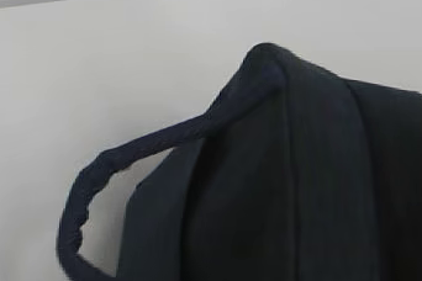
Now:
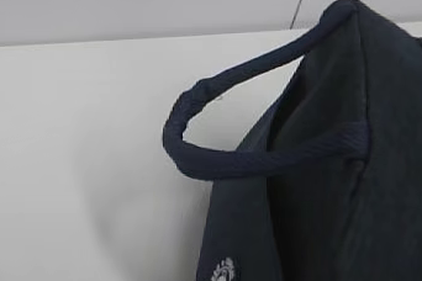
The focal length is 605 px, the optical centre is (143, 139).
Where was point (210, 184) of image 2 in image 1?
[122, 199]
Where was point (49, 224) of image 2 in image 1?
out of view
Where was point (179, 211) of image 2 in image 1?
[87, 238]
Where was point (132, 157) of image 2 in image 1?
[34, 171]
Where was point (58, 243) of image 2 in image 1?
out of view
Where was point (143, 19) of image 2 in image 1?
out of view
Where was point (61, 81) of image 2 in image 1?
out of view
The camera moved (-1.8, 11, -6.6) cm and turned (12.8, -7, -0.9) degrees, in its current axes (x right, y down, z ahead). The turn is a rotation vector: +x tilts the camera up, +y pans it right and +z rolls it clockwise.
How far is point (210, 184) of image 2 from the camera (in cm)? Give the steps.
In image 1: (122, 199)
Lens distortion: small
With the camera's turn undone = (122, 199) rotated by (-12.8, 7, 0.9) degrees = (195, 342)
Shift in y = 342 - 184 = 158 px
Pixels from centre = 342 - 139 = 203 px
Depth = (focal length * move down - pixels from centre * move ahead) / shift = (605 * 11 - 203 * (-6.6)) / 158 = (6655 - (-1339.8)) / 158 = 7994.8 / 158 = 50.6 cm
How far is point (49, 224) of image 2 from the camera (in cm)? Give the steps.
In image 1: out of view, so can't triangulate
Depth ≈ 44.6 cm
